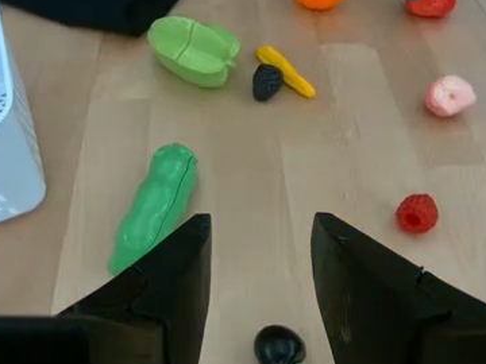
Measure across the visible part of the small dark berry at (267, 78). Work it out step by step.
Physical size ≈ 2.5 cm
Opposite edges: (267, 65), (267, 99)
Apparent size = 99 − 65 = 34 px
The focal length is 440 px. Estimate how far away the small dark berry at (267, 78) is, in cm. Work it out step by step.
Distance = focal length × physical size ÷ apparent size = 440 × 2.5 ÷ 34 = 32.4 cm
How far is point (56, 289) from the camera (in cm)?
24.5
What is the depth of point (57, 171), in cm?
29.4
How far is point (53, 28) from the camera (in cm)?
38.5
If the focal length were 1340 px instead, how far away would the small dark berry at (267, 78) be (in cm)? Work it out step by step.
Distance = focal length × physical size ÷ apparent size = 1340 × 2.5 ÷ 34 = 98.5 cm
